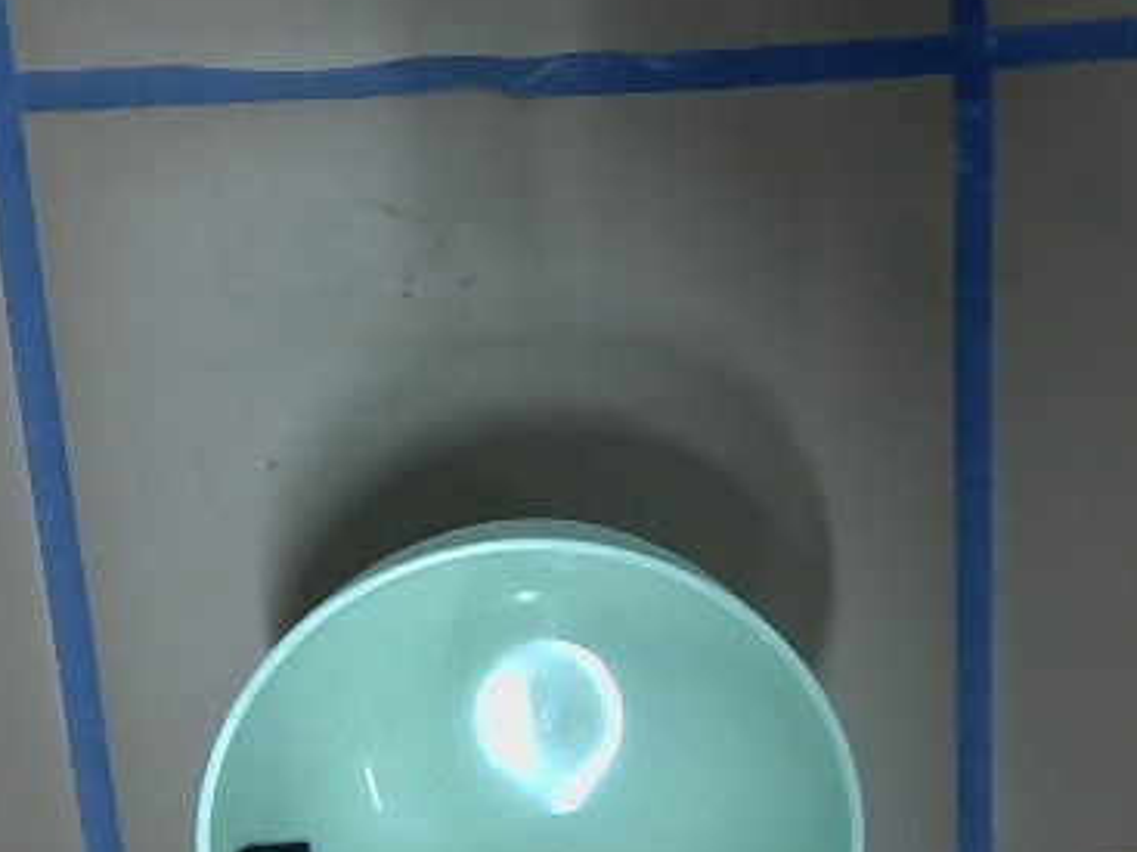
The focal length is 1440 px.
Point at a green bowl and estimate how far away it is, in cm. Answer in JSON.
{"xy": [568, 782], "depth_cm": 38.7}
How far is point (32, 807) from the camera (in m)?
0.388
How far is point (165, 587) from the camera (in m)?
0.377
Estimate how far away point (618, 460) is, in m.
0.378
